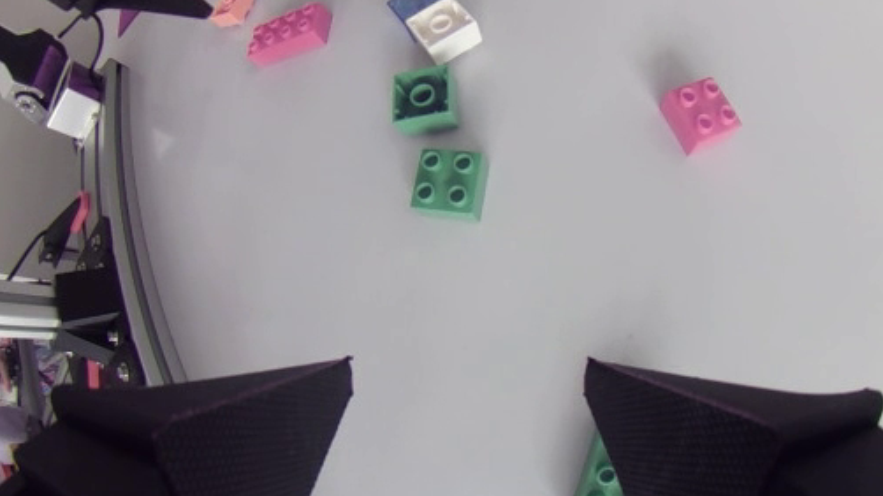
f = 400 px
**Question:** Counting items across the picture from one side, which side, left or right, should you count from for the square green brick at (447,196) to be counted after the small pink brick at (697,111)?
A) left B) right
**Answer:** B)

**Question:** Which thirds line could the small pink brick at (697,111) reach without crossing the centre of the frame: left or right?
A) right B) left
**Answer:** A)

